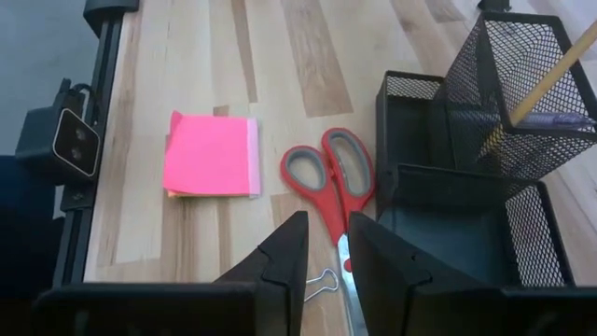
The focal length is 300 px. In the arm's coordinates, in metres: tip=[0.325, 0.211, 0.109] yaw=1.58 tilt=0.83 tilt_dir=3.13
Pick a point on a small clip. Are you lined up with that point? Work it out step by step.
Small clip: at (320, 278)
Where the gripper would land if lowered vertically: (310, 272)
Offset right in the image: about 0.007 m
Offset up in the image: about -0.004 m
Image right, in the arm's axes = (cos(yaw), sin(yaw)) = (cos(1.58), sin(1.58)) = (-0.009, 1.000)
Image up, in the arm's axes = (-sin(yaw), cos(yaw)) = (-1.000, -0.009)
Move = offset right * image right + offset up * image up = 0.007 * (-0.009, 1.000) + (-0.004) * (-1.000, -0.009) = (0.004, 0.007) m
New position = tip + move = (0.325, 0.211) + (0.004, 0.007) = (0.329, 0.218) m
Length of the move = sqrt(0.004^2 + 0.007^2) = 0.008 m
Lined up (within 0.02 m)? 0.008 < 0.02, so yes
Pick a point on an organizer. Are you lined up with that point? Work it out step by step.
Organizer: at (467, 177)
Where the gripper would land if lowered vertically: (310, 272)
Offset right in the image: about 0.112 m
Offset up in the image: about 0.060 m
Image right, in the arm's axes = (cos(yaw), sin(yaw)) = (cos(1.58), sin(1.58)) = (-0.009, 1.000)
Image up, in the arm's axes = (-sin(yaw), cos(yaw)) = (-1.000, -0.009)
Move = offset right * image right + offset up * image up = 0.112 * (-0.009, 1.000) + 0.060 * (-1.000, -0.009) = (-0.061, 0.111) m
New position = tip + move = (0.325, 0.211) + (-0.061, 0.111) = (0.264, 0.322) m
Length of the move = sqrt((-0.061)^2 + 0.111^2) = 0.127 m
Lined up (within 0.02 m)? 0.127 >= 0.02, so no
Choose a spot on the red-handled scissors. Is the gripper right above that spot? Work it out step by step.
Red-handled scissors: at (332, 182)
Where the gripper would land if lowered vertically: (310, 272)
Offset right in the image: about 0.020 m
Offset up in the image: about 0.075 m
Image right, in the arm's axes = (cos(yaw), sin(yaw)) = (cos(1.58), sin(1.58)) = (-0.009, 1.000)
Image up, in the arm's axes = (-sin(yaw), cos(yaw)) = (-1.000, -0.009)
Move = offset right * image right + offset up * image up = 0.020 * (-0.009, 1.000) + 0.075 * (-1.000, -0.009) = (-0.075, 0.019) m
New position = tip + move = (0.325, 0.211) + (-0.075, 0.019) = (0.250, 0.230) m
Length of the move = sqrt((-0.075)^2 + 0.019^2) = 0.077 m
Lined up (within 0.02 m)? 0.077 >= 0.02, so no
